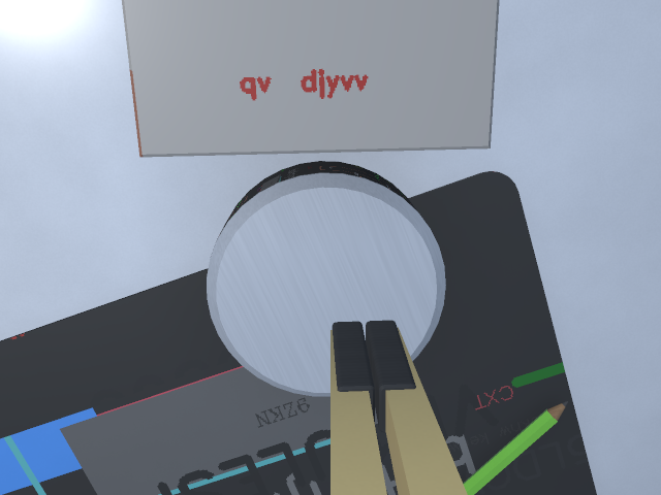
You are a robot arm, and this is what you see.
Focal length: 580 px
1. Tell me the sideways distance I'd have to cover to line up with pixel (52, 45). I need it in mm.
Should be 106 mm left.
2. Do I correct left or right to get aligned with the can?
The can? left.
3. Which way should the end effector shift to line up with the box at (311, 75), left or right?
The box? left.
